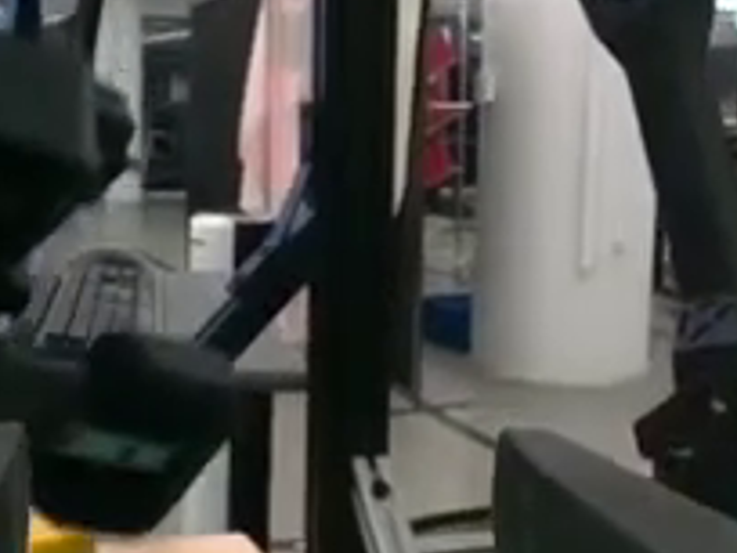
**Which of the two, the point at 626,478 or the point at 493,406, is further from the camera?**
The point at 493,406.

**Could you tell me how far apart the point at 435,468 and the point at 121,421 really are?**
314.2 centimetres.

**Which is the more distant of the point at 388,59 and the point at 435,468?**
The point at 435,468.

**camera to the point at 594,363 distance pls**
426.4 centimetres.

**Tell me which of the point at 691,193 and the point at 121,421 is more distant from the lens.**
The point at 691,193.

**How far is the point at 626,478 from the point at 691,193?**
65.9 centimetres.

